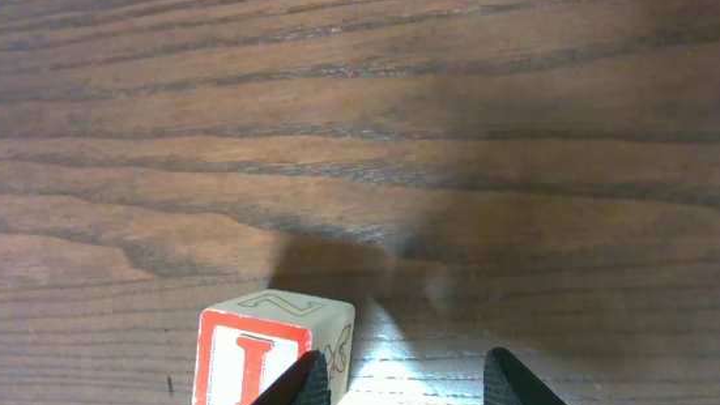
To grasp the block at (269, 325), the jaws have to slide left.
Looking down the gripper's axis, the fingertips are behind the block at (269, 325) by 0.008 m.
